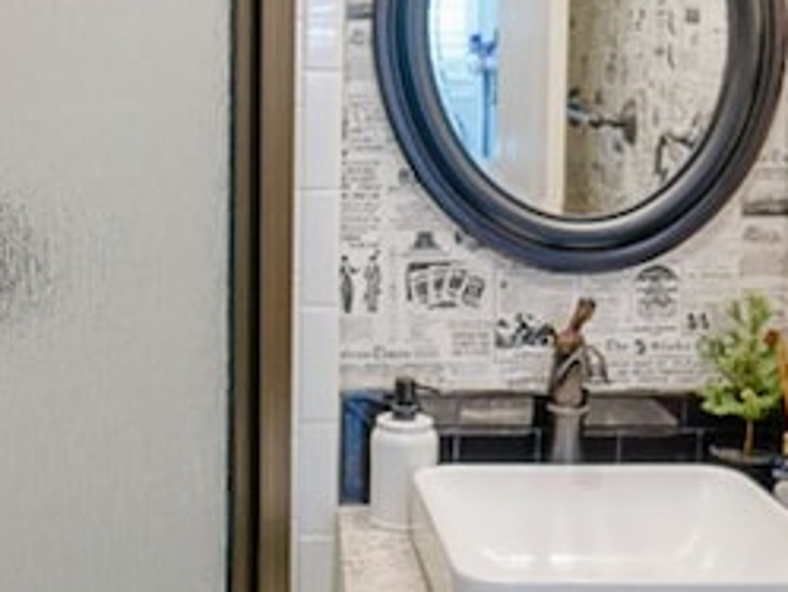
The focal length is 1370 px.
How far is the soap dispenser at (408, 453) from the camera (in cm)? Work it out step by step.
Opposite edges: (403, 378), (403, 525)
Real size ≈ 20.2 cm
Apparent size = 525 − 378 = 147 px
Distance = focal length × real size ÷ apparent size = 1370 × 20.2 ÷ 147 = 188.3 cm
